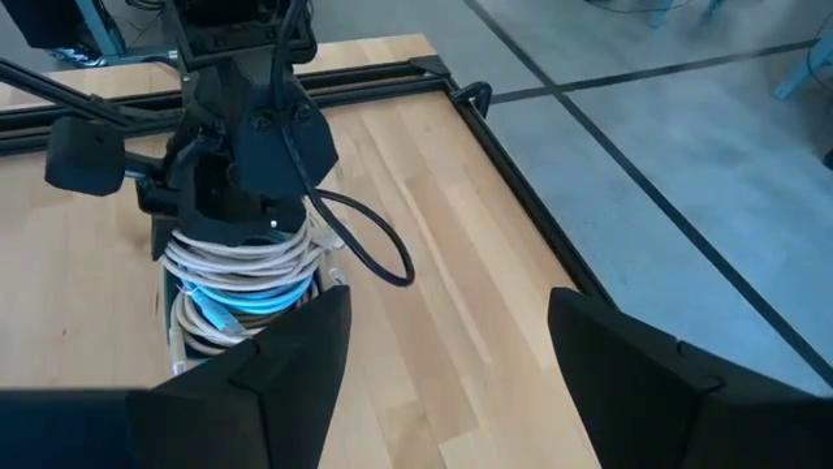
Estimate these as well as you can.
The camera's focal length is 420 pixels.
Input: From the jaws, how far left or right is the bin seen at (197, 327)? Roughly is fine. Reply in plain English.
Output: The lateral shift required before the jaws line up with the bin seen at (197, 327) is 20 centimetres to the left.
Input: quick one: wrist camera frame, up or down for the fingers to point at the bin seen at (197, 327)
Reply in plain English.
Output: To point right at the bin seen at (197, 327), the image-frame shift for the gripper is down.
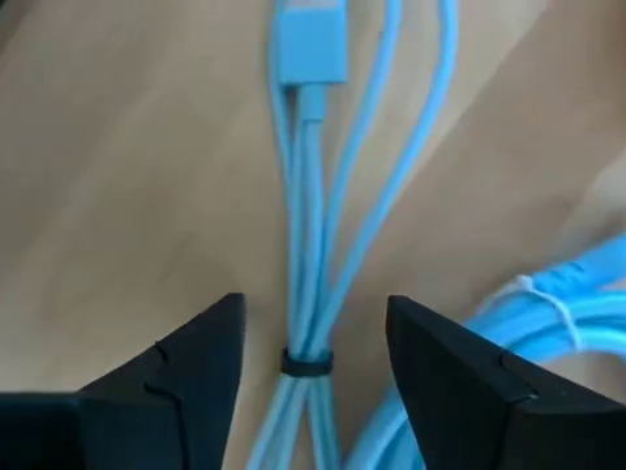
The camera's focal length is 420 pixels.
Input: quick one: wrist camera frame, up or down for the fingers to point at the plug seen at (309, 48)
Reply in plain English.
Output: To point right at the plug seen at (309, 48), the image-frame shift for the gripper is up.
